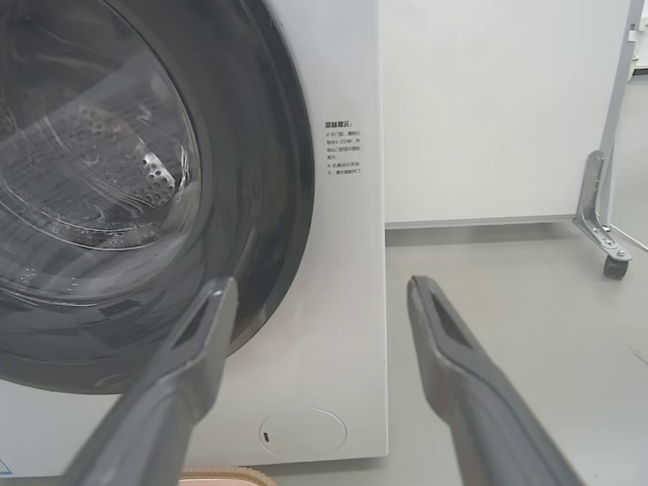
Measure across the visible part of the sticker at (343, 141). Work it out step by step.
Real size ≈ 4.7 cm
Opposite edges: (343, 120), (343, 175)
Size in the image = 175 - 120 = 55 px
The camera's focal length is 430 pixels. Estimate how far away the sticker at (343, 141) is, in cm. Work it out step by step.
Distance from the camera = focal length * real size / size in the image = 430 * 4.7 / 55 = 36.7 cm
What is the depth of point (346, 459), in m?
0.64
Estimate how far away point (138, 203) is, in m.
0.45
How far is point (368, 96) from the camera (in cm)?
35.8
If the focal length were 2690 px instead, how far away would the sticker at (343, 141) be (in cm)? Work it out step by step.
Distance from the camera = focal length * real size / size in the image = 2690 * 4.7 / 55 = 229.9 cm
